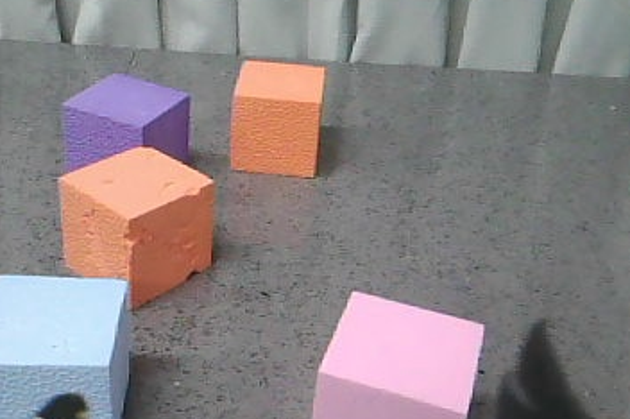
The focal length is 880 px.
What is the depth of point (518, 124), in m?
0.715
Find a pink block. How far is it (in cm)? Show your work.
Pixel: (401, 364)
Endpoints: (317, 381), (466, 418)
Apparent size = √((466 − 317)² + (418 − 381)²) = 154 px
True size ≈ 6.2 cm
Depth = focal length × true size / apparent size = 880 × 6.2 / 154 = 35.4 cm
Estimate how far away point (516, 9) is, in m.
0.782
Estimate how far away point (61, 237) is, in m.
0.536
